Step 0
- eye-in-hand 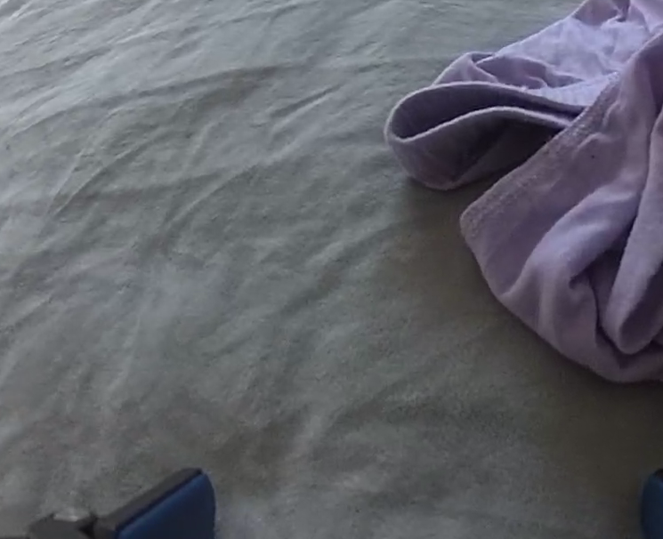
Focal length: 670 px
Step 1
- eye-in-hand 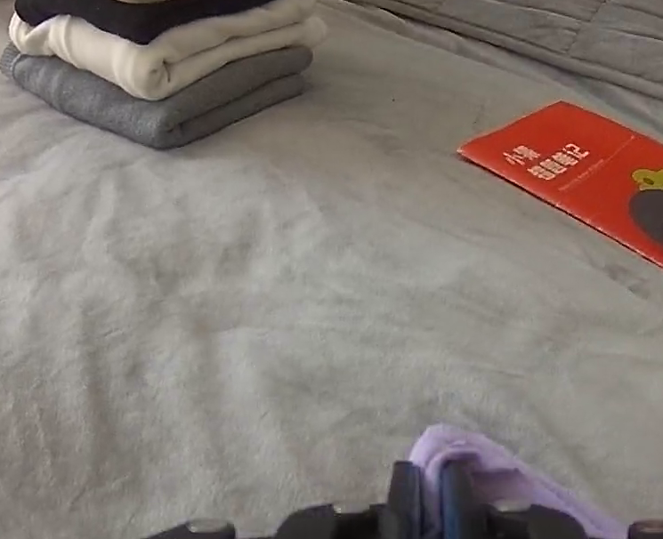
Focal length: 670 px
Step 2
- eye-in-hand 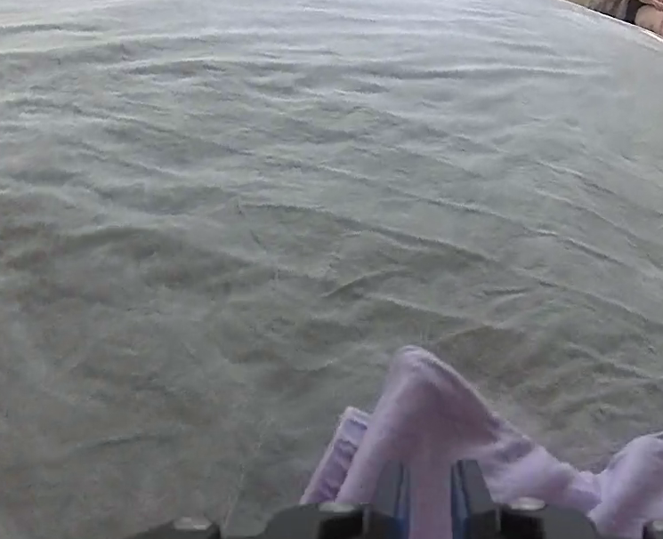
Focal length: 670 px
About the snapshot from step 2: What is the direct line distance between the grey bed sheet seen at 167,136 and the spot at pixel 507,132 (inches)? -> 11.4 inches
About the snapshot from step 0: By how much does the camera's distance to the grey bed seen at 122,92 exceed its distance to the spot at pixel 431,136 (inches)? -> 4.0 inches
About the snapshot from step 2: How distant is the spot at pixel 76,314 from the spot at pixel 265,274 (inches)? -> 3.5 inches
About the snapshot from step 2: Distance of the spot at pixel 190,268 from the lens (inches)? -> 11.6 inches
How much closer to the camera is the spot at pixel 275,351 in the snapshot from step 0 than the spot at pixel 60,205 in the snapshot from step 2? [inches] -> 5.4 inches
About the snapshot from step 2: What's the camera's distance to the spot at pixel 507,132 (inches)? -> 21.4 inches
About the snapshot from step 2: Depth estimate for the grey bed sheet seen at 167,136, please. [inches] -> 15.6 inches
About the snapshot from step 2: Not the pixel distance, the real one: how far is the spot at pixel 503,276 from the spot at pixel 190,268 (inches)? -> 6.5 inches
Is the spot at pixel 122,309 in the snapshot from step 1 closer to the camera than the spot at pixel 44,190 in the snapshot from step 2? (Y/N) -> Y
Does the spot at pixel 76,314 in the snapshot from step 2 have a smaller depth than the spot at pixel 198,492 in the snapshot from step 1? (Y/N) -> N
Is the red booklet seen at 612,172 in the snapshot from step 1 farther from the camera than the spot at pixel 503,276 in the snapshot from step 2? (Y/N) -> Y
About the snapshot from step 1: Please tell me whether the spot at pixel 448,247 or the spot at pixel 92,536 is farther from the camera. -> The spot at pixel 448,247
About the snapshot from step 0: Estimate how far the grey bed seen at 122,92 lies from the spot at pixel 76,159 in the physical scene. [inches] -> 1.7 inches
